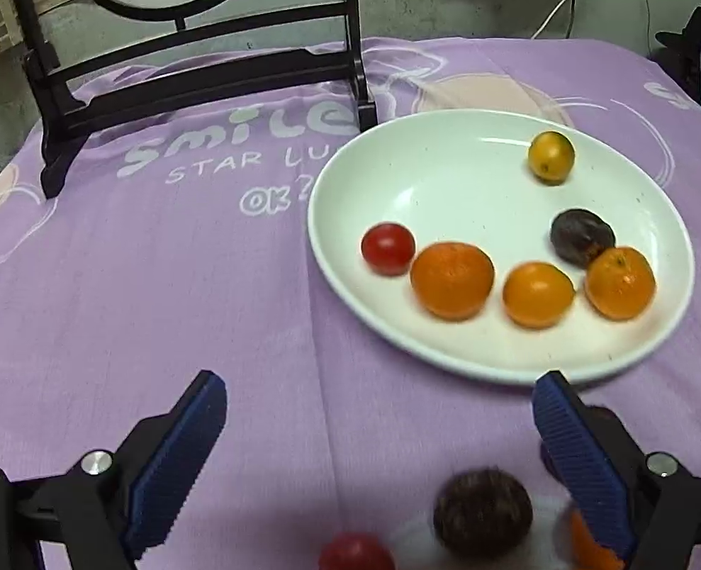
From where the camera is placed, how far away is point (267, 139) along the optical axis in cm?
36.7

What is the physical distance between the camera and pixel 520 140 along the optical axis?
0.33 metres

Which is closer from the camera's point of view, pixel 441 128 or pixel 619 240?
pixel 619 240

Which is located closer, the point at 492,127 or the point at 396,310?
the point at 396,310

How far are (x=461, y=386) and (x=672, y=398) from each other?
4.90 inches

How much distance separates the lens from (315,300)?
9.93 inches

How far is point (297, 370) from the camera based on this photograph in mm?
225

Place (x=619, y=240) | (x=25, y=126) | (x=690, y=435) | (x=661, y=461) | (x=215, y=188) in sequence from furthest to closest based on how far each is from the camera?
(x=25, y=126) > (x=215, y=188) > (x=619, y=240) > (x=690, y=435) > (x=661, y=461)

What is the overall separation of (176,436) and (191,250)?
8.73 inches

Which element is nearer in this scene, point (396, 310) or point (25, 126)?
point (396, 310)

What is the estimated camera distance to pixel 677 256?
8.66 inches

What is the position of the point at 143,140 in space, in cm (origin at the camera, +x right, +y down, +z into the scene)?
(-22.2, -14.9, 40.9)

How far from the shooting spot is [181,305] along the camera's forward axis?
0.26 meters

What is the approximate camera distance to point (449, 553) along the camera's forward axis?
0.16 m

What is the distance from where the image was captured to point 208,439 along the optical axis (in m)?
0.10

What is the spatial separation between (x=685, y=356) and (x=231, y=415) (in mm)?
259

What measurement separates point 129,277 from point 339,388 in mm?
168

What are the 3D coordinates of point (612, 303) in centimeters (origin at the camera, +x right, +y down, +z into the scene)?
(14.4, 1.2, 20.9)

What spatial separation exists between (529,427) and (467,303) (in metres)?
0.07

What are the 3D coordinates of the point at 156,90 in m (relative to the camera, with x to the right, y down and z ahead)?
(-0.206, -0.199, 0.393)

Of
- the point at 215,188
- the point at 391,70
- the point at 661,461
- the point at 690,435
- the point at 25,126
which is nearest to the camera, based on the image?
the point at 661,461

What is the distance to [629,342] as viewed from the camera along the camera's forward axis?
7.74 inches
